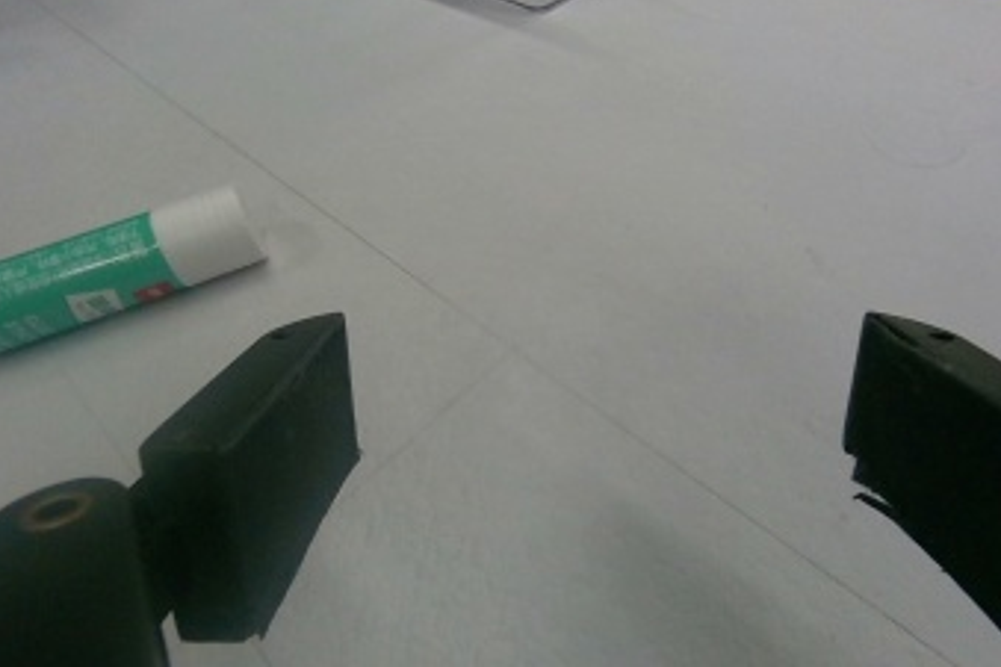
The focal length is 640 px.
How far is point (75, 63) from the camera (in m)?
0.312
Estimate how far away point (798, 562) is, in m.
0.140
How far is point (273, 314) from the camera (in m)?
0.197
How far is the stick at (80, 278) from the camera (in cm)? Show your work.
True size ~ 2.5 cm
Endpoints: (67, 239), (94, 320)
Size in the image = sqrt((94 - 67)**2 + (320 - 239)**2) = 85 px
Depth = focal length * true size / size in the image = 640 * 2.5 / 85 = 18.8 cm
